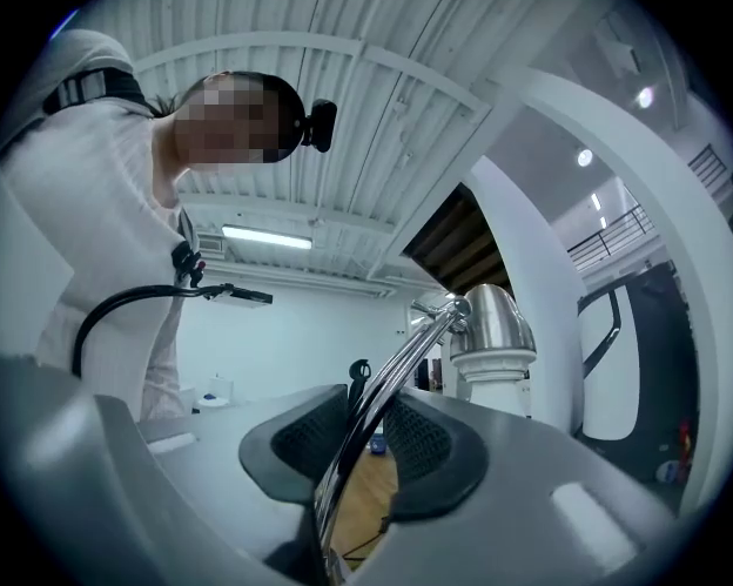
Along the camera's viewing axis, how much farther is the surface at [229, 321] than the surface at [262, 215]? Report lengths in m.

Around 0.62 m, I think.

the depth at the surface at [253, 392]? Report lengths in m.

Estimated at 2.40 m.

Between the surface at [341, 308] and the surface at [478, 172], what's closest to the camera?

I'd say the surface at [478, 172].

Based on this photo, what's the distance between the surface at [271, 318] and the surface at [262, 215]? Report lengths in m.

They're about 1.73 m apart.

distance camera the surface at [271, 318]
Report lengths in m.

It's roughly 2.90 m from the lens.

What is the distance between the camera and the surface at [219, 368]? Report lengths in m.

Close to 2.36 m.

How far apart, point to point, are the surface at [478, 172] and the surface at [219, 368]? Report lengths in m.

Close to 4.39 m.

